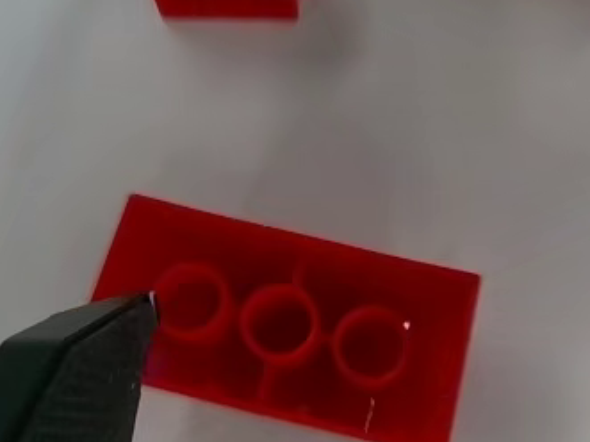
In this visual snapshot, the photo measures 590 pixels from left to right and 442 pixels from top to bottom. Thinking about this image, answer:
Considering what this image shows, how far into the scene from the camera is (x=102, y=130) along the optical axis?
0.545 feet

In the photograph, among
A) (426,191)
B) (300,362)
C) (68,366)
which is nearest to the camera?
(68,366)

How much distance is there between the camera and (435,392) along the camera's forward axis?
10.9cm

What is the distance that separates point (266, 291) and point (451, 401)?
1.36 inches

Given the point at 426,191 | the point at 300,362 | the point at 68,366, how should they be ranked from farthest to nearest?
the point at 426,191, the point at 300,362, the point at 68,366

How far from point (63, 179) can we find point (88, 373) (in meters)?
0.092

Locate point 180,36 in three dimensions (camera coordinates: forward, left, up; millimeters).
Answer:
(171, 26, 43)

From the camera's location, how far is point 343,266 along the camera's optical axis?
0.116 m

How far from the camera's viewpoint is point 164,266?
12.0cm

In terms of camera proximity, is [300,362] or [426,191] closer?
[300,362]

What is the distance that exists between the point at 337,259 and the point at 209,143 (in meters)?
0.058

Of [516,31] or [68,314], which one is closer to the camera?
[68,314]

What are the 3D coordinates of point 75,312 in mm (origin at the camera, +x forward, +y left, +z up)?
(90, 27, -11)

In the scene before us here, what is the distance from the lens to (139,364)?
0.097 m

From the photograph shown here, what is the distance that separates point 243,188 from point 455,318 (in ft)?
0.208

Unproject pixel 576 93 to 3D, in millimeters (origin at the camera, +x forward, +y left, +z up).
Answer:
(159, -65, 30)

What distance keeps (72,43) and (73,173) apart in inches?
1.28

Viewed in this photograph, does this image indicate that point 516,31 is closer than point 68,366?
No

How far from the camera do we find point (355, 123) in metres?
0.162

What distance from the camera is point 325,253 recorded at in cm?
11.7

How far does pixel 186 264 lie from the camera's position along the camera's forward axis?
0.389ft

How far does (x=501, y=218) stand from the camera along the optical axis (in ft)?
0.487
